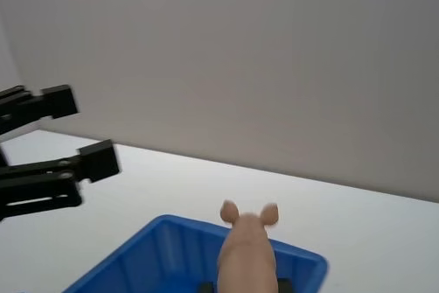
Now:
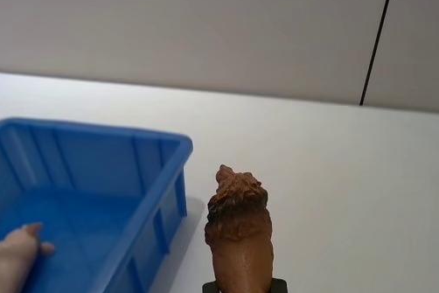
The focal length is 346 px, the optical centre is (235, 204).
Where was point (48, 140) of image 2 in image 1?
[193, 238]
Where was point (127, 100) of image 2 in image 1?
[255, 187]
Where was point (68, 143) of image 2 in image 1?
[210, 244]
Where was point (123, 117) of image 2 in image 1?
[251, 205]
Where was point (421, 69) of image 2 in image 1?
out of view
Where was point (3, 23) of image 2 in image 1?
[163, 113]
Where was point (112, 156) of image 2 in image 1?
hidden
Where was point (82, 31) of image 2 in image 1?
[224, 123]
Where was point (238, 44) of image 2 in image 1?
[370, 143]
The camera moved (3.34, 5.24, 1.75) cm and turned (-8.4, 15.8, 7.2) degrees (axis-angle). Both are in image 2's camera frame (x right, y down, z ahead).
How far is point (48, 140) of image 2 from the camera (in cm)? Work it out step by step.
Same point in image 1: (193, 238)
Lens distortion: small
Without the rotation = (193, 238) rotated by (8.4, -15.8, -7.2) degrees = (92, 199)
Shift in y = 199 − 140 = 59 px
Pixels from centre = 199 − 204 = -5 px
Depth = (focal length × move down − pixels from centre × move ahead) ÷ shift = (346 × 5.24 − (-5) × 1.75) ÷ 59 = (1813.04 − (-8.75)) ÷ 59 = 1821.79 ÷ 59 = 30.9 cm
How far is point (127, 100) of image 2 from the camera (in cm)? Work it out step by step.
Same point in image 1: (255, 187)
Lens distortion: small
Without the rotation = (255, 187) rotated by (8.4, -15.8, -7.2) degrees = (152, 138)
Shift in y = 138 − 100 = 38 px
Pixels from centre = 138 − 204 = -66 px
Depth = (focal length × move down − pixels from centre × move ahead) ÷ shift = (346 × 5.24 − (-66) × 1.75) ÷ 38 = (1813.04 − (-115.5)) ÷ 38 = 1928.54 ÷ 38 = 50.8 cm
